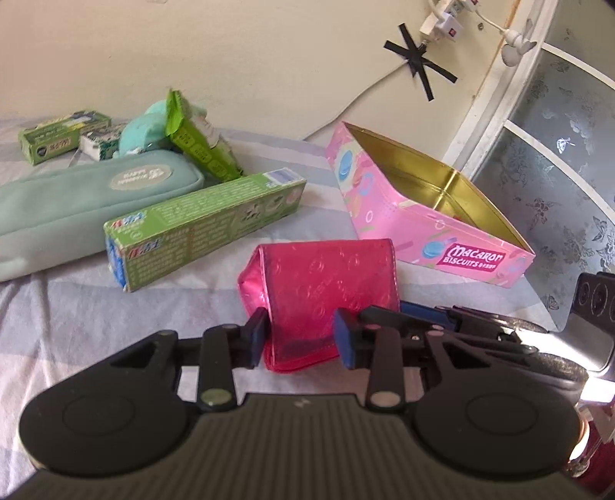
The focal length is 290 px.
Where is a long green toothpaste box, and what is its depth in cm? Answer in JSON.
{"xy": [200, 227], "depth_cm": 19.4}
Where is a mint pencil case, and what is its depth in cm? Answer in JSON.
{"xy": [88, 200], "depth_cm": 16.2}
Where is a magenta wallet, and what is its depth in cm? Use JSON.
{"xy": [321, 284], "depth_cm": 15.5}
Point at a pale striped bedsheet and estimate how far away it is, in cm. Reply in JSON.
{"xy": [77, 303], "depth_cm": 14.1}
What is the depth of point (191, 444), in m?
0.045
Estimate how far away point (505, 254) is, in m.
0.315
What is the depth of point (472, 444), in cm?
4.0
